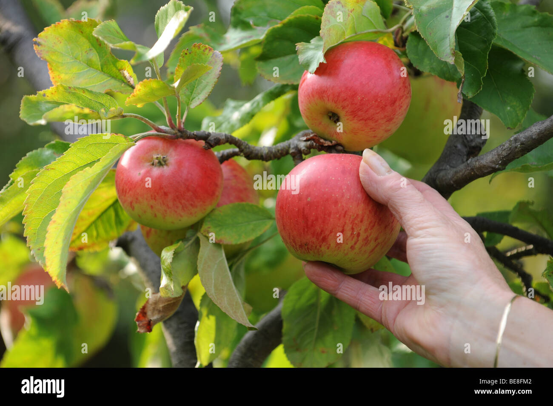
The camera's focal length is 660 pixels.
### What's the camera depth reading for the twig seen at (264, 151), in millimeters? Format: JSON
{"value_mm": 449}

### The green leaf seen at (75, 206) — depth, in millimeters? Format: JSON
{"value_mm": 369}

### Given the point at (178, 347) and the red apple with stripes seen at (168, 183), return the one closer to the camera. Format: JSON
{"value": "red apple with stripes seen at (168, 183)"}

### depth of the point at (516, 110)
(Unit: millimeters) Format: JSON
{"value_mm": 418}

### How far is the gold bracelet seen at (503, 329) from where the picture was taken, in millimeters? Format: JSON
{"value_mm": 377}

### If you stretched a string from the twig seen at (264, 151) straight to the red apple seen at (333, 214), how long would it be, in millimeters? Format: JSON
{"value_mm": 82}

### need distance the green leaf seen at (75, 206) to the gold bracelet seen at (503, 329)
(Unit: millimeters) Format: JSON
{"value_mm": 251}

